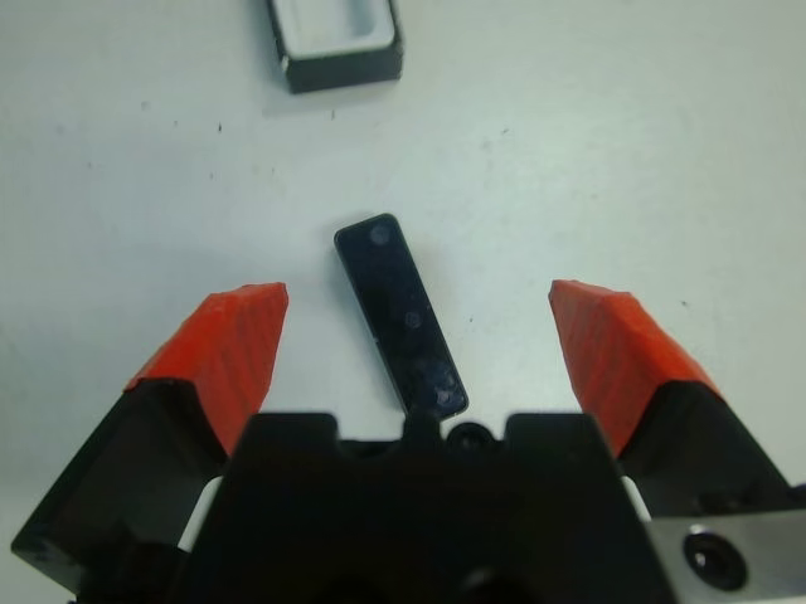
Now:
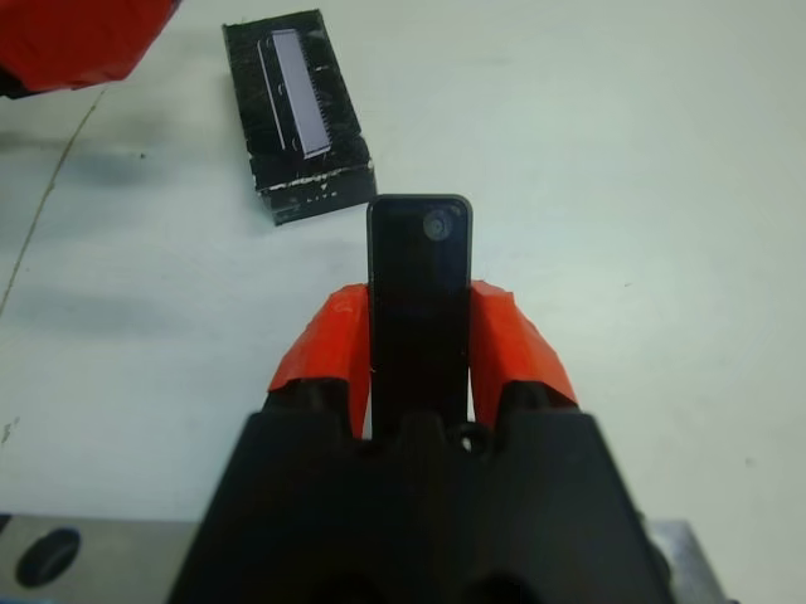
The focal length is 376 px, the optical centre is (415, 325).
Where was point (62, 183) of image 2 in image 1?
out of view
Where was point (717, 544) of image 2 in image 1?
[602, 57]
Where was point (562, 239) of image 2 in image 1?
out of view
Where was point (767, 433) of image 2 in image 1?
out of view
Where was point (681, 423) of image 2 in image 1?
out of view
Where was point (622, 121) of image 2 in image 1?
out of view
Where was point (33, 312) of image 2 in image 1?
out of view
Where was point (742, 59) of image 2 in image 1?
out of view
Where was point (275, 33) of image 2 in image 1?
out of view
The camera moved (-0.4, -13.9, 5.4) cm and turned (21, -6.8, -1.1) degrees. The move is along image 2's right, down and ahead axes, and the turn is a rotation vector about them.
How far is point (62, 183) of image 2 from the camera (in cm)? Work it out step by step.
Same point in image 1: out of view, so can't triangulate
Estimated depth ≈ 19.7 cm
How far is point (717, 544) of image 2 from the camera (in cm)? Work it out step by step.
Same point in image 1: (602, 57)
Lens distortion: small
With the camera's turn undone = (602, 57) rotated by (-21, 6.8, 1.1) degrees = (628, 222)
Shift in y = 222 − 544 = -322 px
Pixels from centre = 222 − 325 = -103 px
Depth = (focal length × move down − pixels from centre × move ahead) ÷ shift = (376 × (-13.9) − (-103) × 5.4) ÷ (-322) = (-5226.4 − (-556.2)) ÷ (-322) = -4670.2 ÷ (-322) = 14.5 cm
